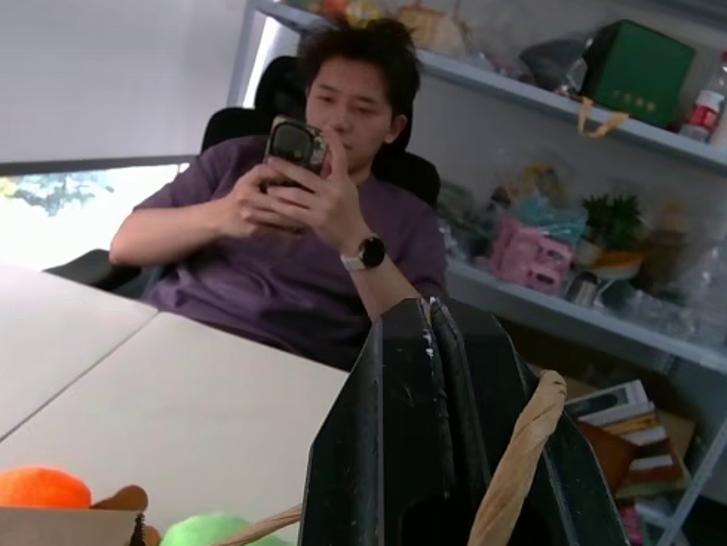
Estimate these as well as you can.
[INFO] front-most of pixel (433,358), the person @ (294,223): pixel (433,358)
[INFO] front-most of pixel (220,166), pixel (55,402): pixel (55,402)
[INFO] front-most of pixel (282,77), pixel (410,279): pixel (410,279)
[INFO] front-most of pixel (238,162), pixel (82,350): pixel (82,350)
